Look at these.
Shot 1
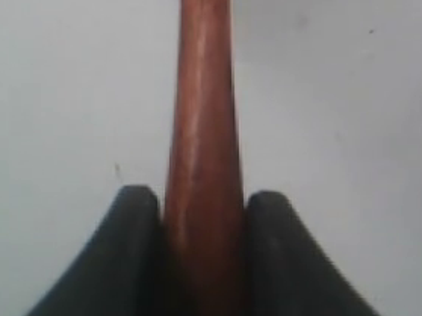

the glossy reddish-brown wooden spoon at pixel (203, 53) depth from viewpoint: 10.7 centimetres
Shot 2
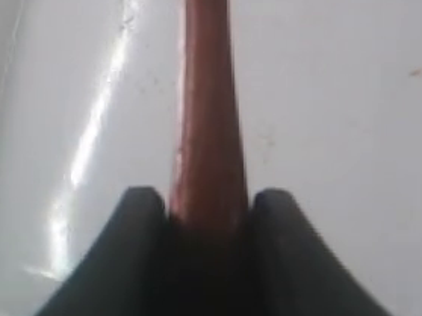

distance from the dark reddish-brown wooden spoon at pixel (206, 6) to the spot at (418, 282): 15.2 centimetres
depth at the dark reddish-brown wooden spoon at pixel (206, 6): 10.9 centimetres
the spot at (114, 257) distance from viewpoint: 9.8 centimetres
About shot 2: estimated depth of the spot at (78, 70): 27.4 centimetres
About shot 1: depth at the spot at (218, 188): 10.4 centimetres
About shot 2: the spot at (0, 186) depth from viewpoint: 27.6 centimetres
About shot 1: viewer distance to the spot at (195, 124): 10.5 centimetres
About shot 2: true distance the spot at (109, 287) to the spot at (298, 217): 3.2 centimetres
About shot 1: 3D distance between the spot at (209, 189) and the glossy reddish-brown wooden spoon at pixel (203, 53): 2.0 centimetres
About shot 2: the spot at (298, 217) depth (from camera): 10.9 centimetres
